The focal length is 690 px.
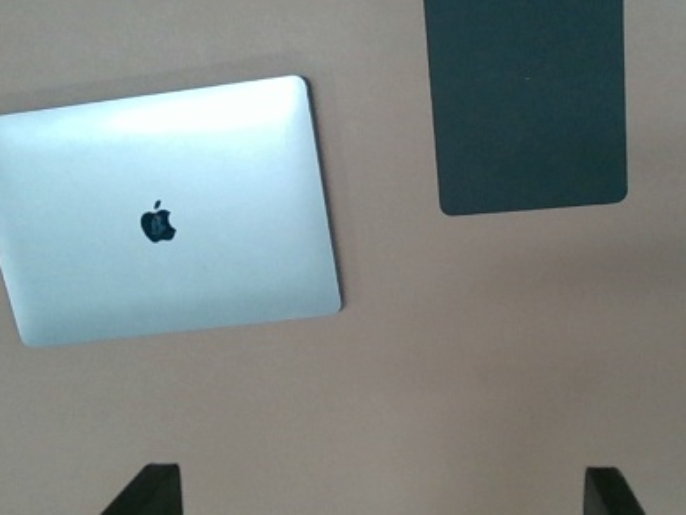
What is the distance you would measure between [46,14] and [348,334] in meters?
0.379

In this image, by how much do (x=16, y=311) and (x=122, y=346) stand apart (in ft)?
0.335

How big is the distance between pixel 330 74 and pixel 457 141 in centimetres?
12.3

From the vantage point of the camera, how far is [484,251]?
1.984 ft

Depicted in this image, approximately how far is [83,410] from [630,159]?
56.5cm

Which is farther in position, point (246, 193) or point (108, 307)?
point (108, 307)

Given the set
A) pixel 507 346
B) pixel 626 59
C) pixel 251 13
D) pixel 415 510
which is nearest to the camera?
pixel 626 59

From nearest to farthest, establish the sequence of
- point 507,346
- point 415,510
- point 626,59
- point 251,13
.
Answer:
1. point 626,59
2. point 251,13
3. point 507,346
4. point 415,510

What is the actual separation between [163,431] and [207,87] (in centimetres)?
33.4

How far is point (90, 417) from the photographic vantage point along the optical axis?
699 millimetres

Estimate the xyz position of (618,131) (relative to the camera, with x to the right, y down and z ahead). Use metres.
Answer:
(0.237, -0.109, 0.562)

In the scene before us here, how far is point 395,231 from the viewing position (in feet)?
2.006

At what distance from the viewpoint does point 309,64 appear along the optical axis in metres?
0.585

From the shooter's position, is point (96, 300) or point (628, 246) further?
point (96, 300)

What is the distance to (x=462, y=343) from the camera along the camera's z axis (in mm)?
629

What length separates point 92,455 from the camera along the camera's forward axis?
0.710 meters

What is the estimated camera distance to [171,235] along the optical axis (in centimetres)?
63.3

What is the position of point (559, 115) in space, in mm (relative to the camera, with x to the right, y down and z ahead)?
(186, -122, 565)

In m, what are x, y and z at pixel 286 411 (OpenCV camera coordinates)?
(-0.052, 0.148, 0.670)

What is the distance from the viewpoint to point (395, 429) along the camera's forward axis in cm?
66.0

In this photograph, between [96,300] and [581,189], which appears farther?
[96,300]

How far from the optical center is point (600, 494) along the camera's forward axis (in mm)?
134

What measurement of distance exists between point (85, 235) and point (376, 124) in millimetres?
282
